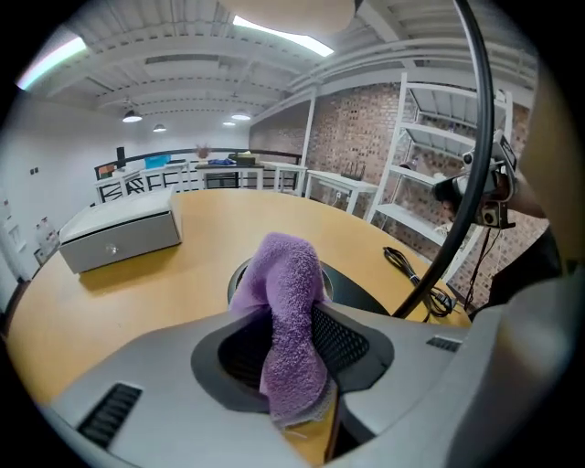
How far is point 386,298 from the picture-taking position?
0.567 ft

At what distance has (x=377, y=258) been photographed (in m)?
0.26

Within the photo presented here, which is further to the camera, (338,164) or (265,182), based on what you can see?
(265,182)

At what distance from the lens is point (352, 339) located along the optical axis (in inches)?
2.60

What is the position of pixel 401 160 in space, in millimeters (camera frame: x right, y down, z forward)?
(1417, -916, 1360)

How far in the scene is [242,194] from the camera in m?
0.49

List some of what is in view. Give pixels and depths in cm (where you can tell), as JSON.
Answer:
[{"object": "cloth", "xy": [288, 303], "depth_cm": 8.6}, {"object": "base ring", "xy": [351, 293]}, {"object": "thin stem", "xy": [475, 165]}]

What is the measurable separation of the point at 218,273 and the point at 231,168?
1.50m

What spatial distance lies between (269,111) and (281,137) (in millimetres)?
1220

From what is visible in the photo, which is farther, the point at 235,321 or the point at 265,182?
the point at 265,182

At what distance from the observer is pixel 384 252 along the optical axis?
274 millimetres

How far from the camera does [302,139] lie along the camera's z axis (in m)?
2.87

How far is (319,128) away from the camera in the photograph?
7.733 feet

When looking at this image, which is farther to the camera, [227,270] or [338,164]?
[338,164]

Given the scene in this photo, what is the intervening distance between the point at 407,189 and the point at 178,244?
212.1 cm

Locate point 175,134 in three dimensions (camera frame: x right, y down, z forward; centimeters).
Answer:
(-393.1, -336.2, 333.4)

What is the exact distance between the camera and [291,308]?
0.09 m

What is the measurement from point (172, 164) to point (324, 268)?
2.02m
